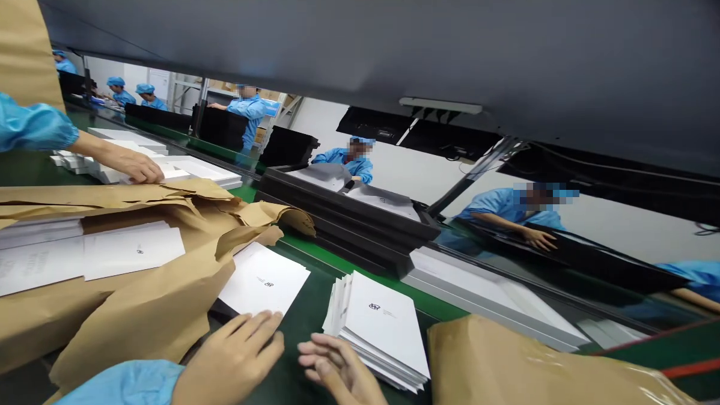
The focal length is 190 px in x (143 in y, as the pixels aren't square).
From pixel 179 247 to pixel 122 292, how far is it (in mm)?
180

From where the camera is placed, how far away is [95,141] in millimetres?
176

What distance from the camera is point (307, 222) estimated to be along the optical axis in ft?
1.583

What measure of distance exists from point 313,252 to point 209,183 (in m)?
0.403

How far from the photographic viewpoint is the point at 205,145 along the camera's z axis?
4.655 feet

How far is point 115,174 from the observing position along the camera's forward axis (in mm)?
255

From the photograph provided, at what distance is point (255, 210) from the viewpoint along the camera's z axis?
0.420 m

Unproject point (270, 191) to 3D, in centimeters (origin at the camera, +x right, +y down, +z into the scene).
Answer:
(-23.8, -3.9, 49.6)

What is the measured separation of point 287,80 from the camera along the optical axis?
1084 millimetres

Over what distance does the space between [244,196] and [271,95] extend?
2.237 metres

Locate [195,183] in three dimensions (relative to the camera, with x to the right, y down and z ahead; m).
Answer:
(-0.428, -0.066, 0.391)

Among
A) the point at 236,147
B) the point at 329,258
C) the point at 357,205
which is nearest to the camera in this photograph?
the point at 357,205

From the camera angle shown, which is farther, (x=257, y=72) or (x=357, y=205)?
(x=257, y=72)

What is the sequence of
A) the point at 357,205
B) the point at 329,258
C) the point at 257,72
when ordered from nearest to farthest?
the point at 357,205 < the point at 329,258 < the point at 257,72

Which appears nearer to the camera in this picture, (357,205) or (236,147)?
(357,205)

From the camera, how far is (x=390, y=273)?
0.593 metres

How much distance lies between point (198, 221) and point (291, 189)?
0.275 metres

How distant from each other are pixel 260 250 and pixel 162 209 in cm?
31.3

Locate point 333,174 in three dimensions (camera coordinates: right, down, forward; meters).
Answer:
(-0.080, -0.124, 0.648)

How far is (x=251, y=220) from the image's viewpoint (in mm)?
384

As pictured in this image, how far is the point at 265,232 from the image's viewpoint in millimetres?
360

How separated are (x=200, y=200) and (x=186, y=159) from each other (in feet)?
1.431
